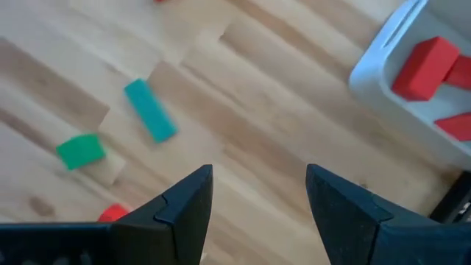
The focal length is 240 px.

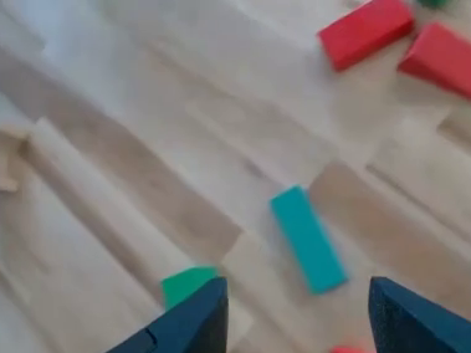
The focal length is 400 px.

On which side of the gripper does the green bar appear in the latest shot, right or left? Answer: Right.
